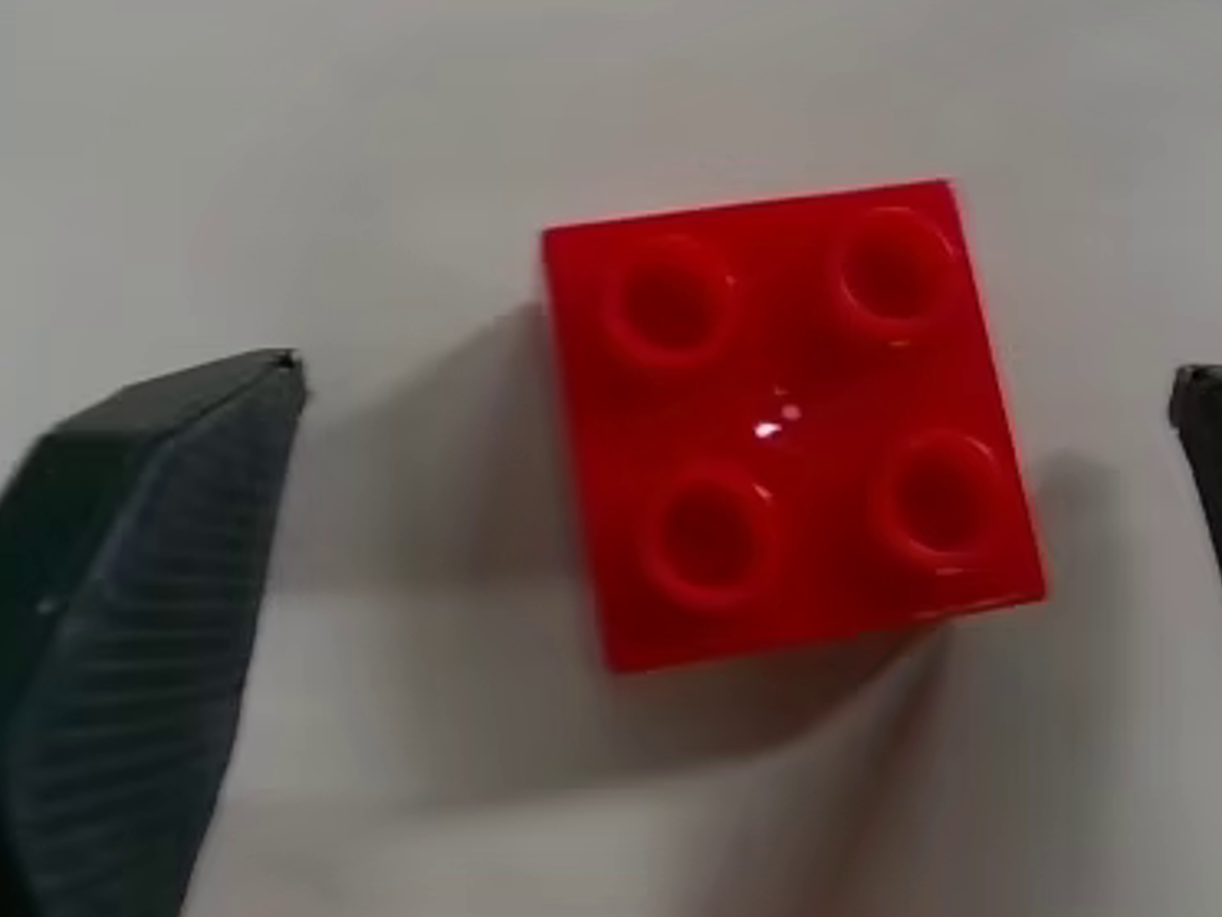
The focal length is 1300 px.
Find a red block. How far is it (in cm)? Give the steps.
Pixel: (790, 432)
Edges: (757, 206), (824, 635)
Span in pixels = sqrt((824 - 757)^2 + (635 - 206)^2) = 434 px
Real span: about 3.0 cm
Depth = focal length * real span / span in pixels = 1300 * 3.0 / 434 = 9.0 cm
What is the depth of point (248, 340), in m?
0.106
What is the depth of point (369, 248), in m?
0.109
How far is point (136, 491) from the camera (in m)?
0.070
